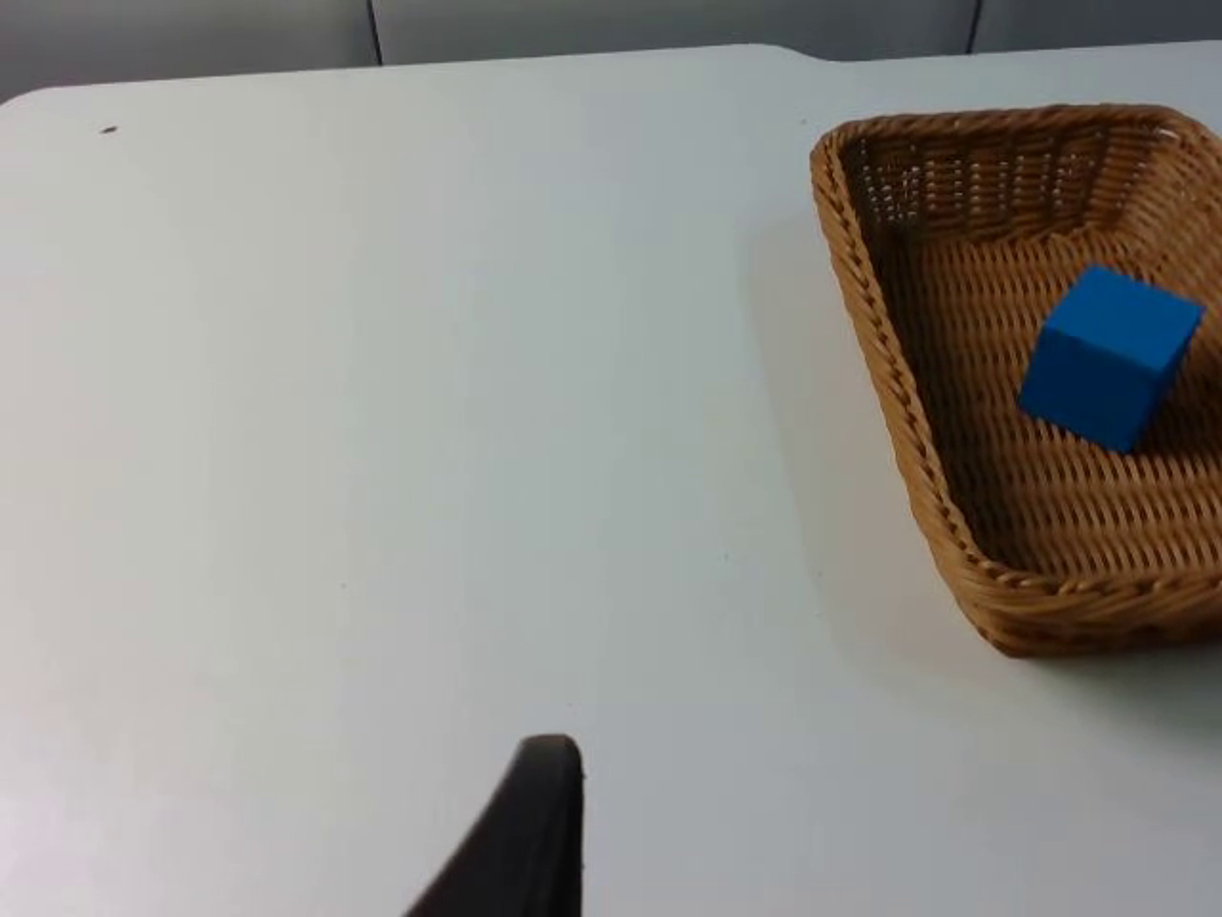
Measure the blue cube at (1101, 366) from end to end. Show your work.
Physical size ~ 6.9 cm
Edges: (1072, 431), (1140, 283)
Size in the image = sqrt((1140 - 1072)**2 + (431 - 283)**2) = 163 px
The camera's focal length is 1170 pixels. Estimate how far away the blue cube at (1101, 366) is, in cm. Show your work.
Depth = focal length * physical size / size in the image = 1170 * 6.9 / 163 = 49.5 cm
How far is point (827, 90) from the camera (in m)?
0.731
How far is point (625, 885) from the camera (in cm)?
41.2
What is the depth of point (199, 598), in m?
0.500
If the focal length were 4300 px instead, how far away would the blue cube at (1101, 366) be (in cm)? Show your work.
Depth = focal length * physical size / size in the image = 4300 * 6.9 / 163 = 182.0 cm
